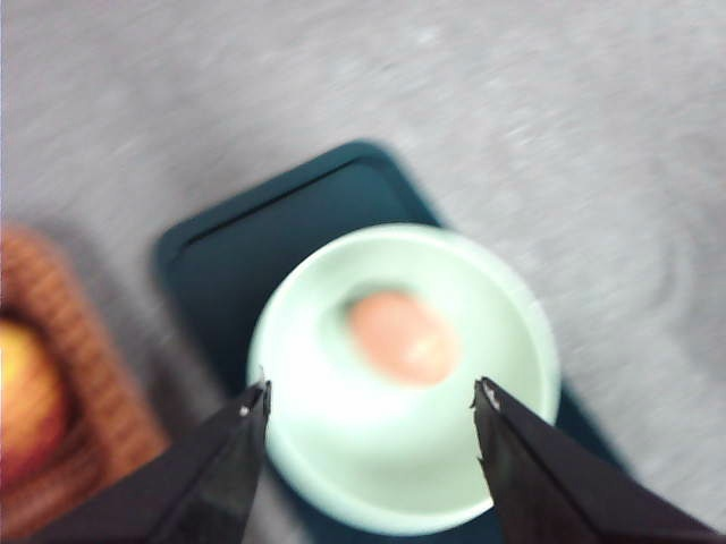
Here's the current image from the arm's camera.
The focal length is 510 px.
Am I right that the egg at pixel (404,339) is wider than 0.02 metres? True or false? True
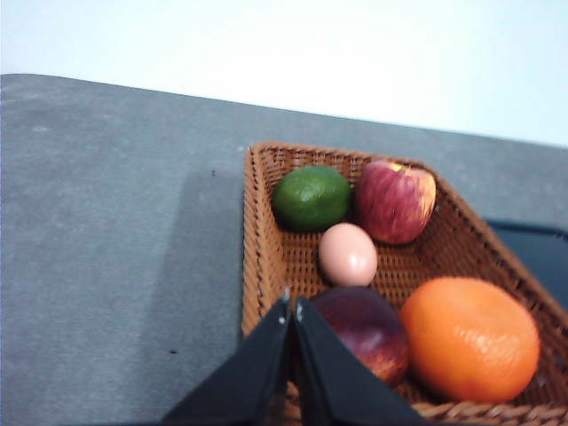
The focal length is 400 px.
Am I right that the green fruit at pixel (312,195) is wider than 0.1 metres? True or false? False
